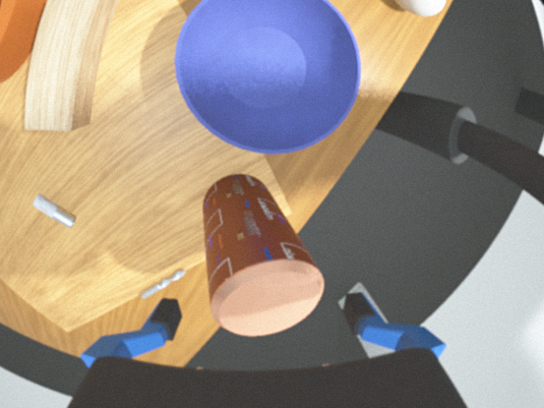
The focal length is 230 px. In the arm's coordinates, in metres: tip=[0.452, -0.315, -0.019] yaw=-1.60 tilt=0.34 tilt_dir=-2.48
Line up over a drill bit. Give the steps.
Drill bit: at (162, 283)
Spot straight below the gripper: (259, 298)
Offset right in the image ~ -0.091 m
Offset up in the image ~ -0.097 m (measured parallel to the ground, though from here the point appears above the landing spot)
Image right, in the arm's axes = (cos(yaw), sin(yaw)) = (cos(-1.60), sin(-1.60)) = (-0.029, -1.000)
Image up, in the arm's axes = (-sin(yaw), cos(yaw)) = (1.000, -0.029)
Move = offset right * image right + offset up * image up = -0.091 * (-0.029, -1.000) + (-0.097) * (1.000, -0.029) = (-0.094, 0.094) m
Target = tip + move = (0.452, -0.315) + (-0.094, 0.094) = (0.358, -0.221) m
Distance to move = sqrt((-0.094)**2 + 0.094**2) = 0.133 m
Already lined up (within 0.02 m)? 0.133 >= 0.02, so no
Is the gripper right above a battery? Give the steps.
Battery: at (54, 210)
Spot straight below the gripper: (259, 298)
Offset right in the image ~ -0.176 m
Offset up in the image ~ 0.024 m
Image right, in the arm's axes = (cos(yaw), sin(yaw)) = (cos(-1.60), sin(-1.60)) = (-0.029, -1.000)
Image up, in the arm's axes = (-sin(yaw), cos(yaw)) = (1.000, -0.029)
Move = offset right * image right + offset up * image up = -0.176 * (-0.029, -1.000) + 0.024 * (1.000, -0.029) = (0.029, 0.175) m
Target = tip + move = (0.452, -0.315) + (0.029, 0.175) = (0.481, -0.140) m
Distance to move = sqrt(0.029**2 + 0.175**2) = 0.177 m
Lined up (within 0.02 m)? 0.177 >= 0.02, so no
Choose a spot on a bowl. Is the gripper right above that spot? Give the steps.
Bowl: at (268, 68)
Spot straight below the gripper: (259, 298)
Offset right in the image ~ 0.040 m
Offset up in the image ~ 0.111 m
Image right, in the arm's axes = (cos(yaw), sin(yaw)) = (cos(-1.60), sin(-1.60)) = (-0.029, -1.000)
Image up, in the arm's axes = (-sin(yaw), cos(yaw)) = (1.000, -0.029)
Move = offset right * image right + offset up * image up = 0.040 * (-0.029, -1.000) + 0.111 * (1.000, -0.029) = (0.110, -0.043) m
Target = tip + move = (0.452, -0.315) + (0.110, -0.043) = (0.562, -0.358) m
Distance to move = sqrt(0.110**2 + (-0.043)**2) = 0.118 m
Lined up (within 0.02 m)? 0.118 >= 0.02, so no
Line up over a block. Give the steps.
Block: at (76, 68)
Spot straight below the gripper: (259, 298)
Offset right in the image ~ -0.099 m
Offset up in the image ~ 0.134 m
Image right, in the arm's axes = (cos(yaw), sin(yaw)) = (cos(-1.60), sin(-1.60)) = (-0.029, -1.000)
Image up, in the arm's axes = (-sin(yaw), cos(yaw)) = (1.000, -0.029)
Move = offset right * image right + offset up * image up = -0.099 * (-0.029, -1.000) + 0.134 * (1.000, -0.029) = (0.137, 0.095) m
Target = tip + move = (0.452, -0.315) + (0.137, 0.095) = (0.589, -0.220) m
Distance to move = sqrt(0.137**2 + 0.095**2) = 0.167 m
Already lined up (within 0.02 m)? 0.167 >= 0.02, so no
